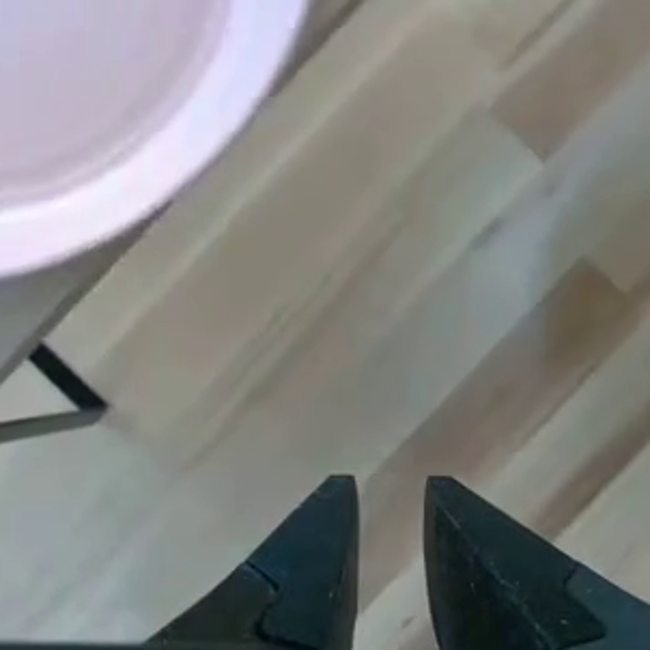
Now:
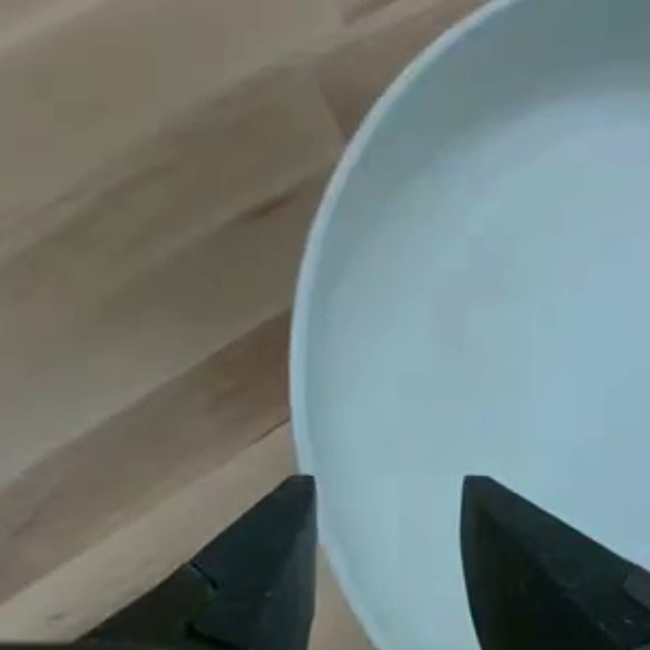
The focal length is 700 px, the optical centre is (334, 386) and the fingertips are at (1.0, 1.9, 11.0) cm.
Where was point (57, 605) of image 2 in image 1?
[405, 612]
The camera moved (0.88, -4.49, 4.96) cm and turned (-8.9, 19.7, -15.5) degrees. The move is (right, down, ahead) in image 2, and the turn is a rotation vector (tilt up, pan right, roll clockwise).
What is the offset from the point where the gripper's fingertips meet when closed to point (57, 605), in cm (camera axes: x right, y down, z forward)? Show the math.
Match in image 1: (405, 612)
Lens distortion: small
With the camera's turn undone = (405, 612) rotated by (8.9, -19.7, 15.5) degrees = (116, 481)
Disparity in y = 481 - 605 = -124 px
Pixels from centre = 481 - 386 = 95 px
Depth = (focal length · move down - pixels from centre · move ahead) / disparity = (700 · (-4.49) - 95 · 4.96) / (-124) = (-3143 - 471.2) / (-124) = -3614.2 / (-124) = 29.1 cm
Right of the camera = (x - centre x) · depth / focal length = (57 - 334) · 29.1 / 700 = -11.5 cm
Down from the camera = (y - centre y) · depth / focal length = (605 - 386) · 29.1 / 700 = 9.1 cm
Offset = (right, down, depth) - fingertips = (-11.5, 9.1, 29.1) - (1.0, 1.9, 11.0) = (-12.5, 7.2, 18.1) cm
Would closing now pinch that exact spot? no
